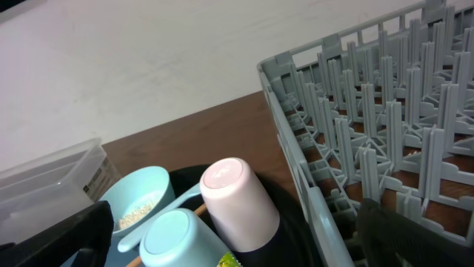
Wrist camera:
Operator: how to center the jaws on the blue cup at x=174, y=237? left or right, up or down, how much
I need it in millimeters. Roughly is fine.
Robot: left by 51 mm and down by 93 mm
Operator: fingertips to the pink cup at x=237, y=204, forward component along the gripper's axis only, in millimeters? Roughly is fine.
Robot: 113 mm
Operator: How far ahead along the tool axis is the blue cup at x=174, y=237 from the TCP, in millimeters? Roughly is fine.
Robot: 74 mm
